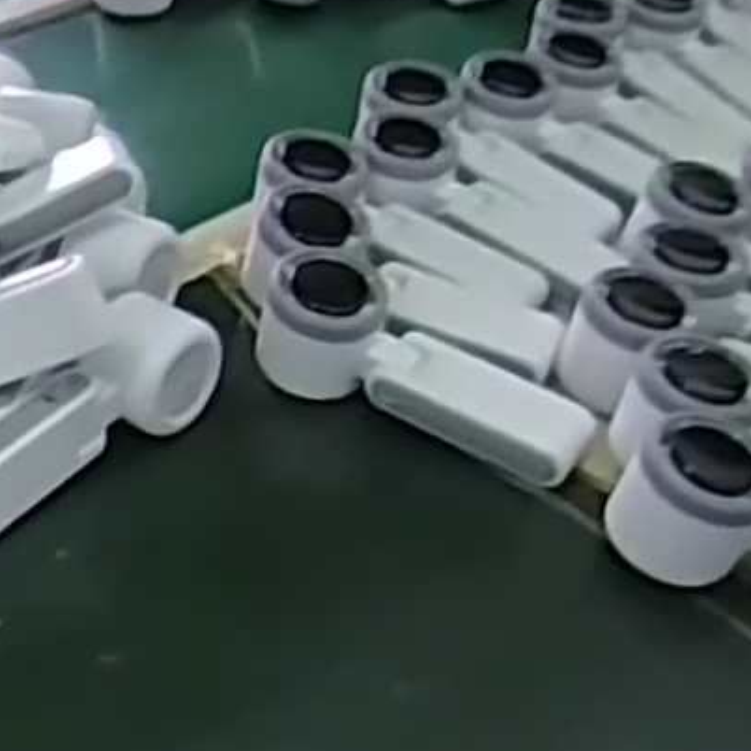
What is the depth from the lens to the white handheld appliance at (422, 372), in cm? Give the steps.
Opposite edges: (261, 306), (595, 432)
Actual span across the view ~ 16.9 cm
Apparent span = sqrt((595 - 261)**2 + (432 - 306)**2) = 357 px
Focal length ~ 1490 px
Depth = focal length * actual span / apparent span = 1490 * 16.9 / 357 = 70.5 cm
